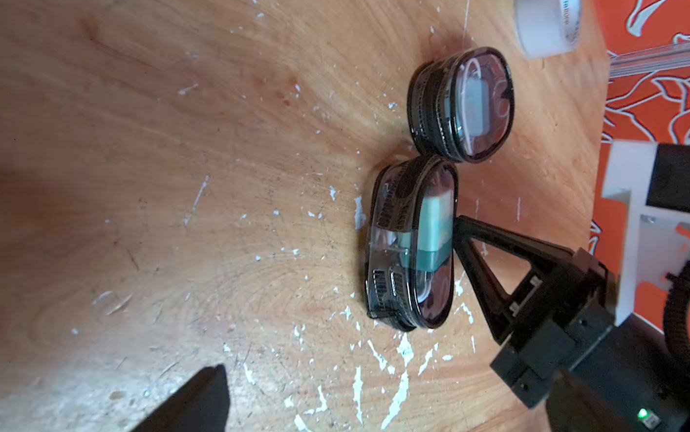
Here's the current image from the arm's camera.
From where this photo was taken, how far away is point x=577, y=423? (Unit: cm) Around 7.5 cm.
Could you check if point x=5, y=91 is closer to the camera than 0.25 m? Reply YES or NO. YES
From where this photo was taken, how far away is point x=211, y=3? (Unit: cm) 14.8 cm or so.
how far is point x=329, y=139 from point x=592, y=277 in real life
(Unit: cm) roughly 16.9 cm
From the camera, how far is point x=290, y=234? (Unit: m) Its depth is about 0.182 m.
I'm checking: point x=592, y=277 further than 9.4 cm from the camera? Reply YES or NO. YES
